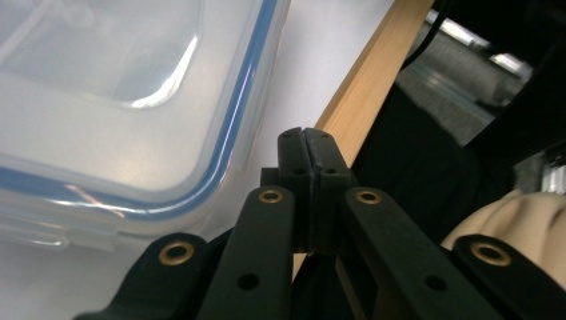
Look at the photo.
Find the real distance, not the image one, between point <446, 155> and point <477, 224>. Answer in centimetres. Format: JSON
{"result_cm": 8.2}

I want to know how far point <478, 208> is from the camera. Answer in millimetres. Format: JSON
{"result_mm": 290}

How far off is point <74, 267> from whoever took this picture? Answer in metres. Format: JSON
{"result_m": 0.102}

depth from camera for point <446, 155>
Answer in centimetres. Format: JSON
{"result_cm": 31.7}

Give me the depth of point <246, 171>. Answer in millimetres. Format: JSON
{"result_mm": 156}

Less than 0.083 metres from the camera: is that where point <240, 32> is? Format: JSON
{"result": false}

